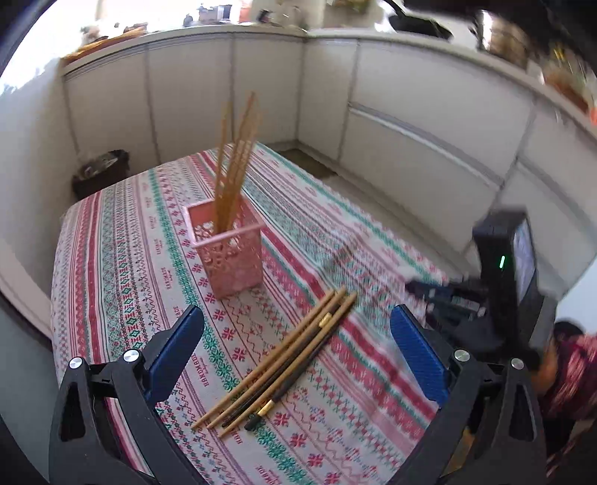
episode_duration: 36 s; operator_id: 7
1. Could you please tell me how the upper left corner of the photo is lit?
Very brightly, almost washed out
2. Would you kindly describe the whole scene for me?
A table covered with a red, green and white patterned cloth stands in a kitchen with pale cabinets. On it, a pink holder contains several thin sticks, and a few more sticks lie side by side in front of it. Black gripper fingers with blue pads are at the lower edge, and another dark device is on the right.
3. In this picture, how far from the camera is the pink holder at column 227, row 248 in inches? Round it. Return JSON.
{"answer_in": 9}
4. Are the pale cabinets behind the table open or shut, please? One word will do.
Shut
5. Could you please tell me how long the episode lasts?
The episode lasts 36 seconds.
